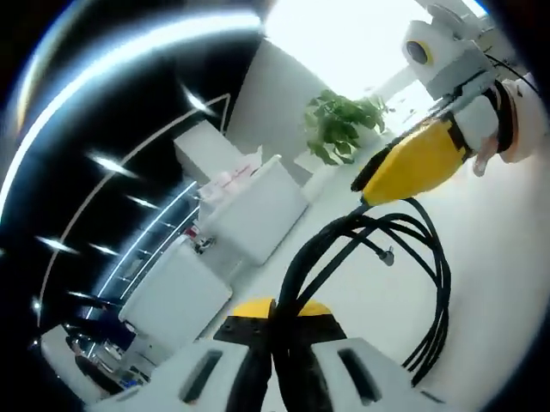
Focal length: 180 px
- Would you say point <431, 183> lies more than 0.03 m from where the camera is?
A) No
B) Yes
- B
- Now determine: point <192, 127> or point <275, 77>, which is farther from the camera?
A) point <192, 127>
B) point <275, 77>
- A
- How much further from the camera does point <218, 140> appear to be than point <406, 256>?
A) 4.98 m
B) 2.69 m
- B
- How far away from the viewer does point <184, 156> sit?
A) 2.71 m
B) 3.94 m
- A
